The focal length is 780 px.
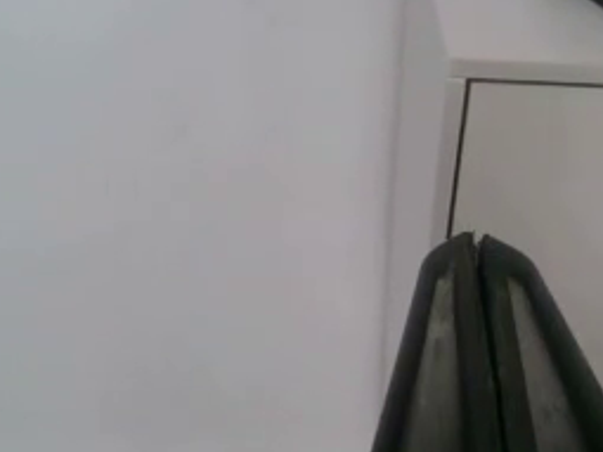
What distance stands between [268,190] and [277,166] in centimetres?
2.5

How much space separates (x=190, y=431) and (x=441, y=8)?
644 millimetres

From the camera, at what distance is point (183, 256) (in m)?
0.76

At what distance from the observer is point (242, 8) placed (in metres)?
0.63

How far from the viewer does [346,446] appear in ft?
2.96

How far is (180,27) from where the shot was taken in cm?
63.9

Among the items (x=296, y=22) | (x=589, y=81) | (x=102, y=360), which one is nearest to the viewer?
(x=589, y=81)

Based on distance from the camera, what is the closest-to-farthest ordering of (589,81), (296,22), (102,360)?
(589,81), (296,22), (102,360)

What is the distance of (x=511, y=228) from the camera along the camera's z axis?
0.39 metres

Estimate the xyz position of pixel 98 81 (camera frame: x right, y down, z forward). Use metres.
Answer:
(-0.162, -0.115, 0.667)

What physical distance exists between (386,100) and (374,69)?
0.03 m

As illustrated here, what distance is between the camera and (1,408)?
2.892ft

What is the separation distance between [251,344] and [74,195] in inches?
9.04

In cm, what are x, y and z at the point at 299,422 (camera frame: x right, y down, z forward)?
(-0.2, 22.7, 88.2)

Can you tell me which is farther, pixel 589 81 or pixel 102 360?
pixel 102 360

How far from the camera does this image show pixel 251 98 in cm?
66.4

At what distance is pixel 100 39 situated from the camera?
25.51 inches

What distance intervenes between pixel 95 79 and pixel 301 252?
0.23 meters

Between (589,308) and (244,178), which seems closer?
(589,308)

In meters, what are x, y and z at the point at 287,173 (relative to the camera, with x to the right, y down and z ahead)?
(-0.011, -0.045, 0.700)

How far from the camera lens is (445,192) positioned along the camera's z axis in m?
0.38

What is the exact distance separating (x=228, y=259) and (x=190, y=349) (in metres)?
0.13
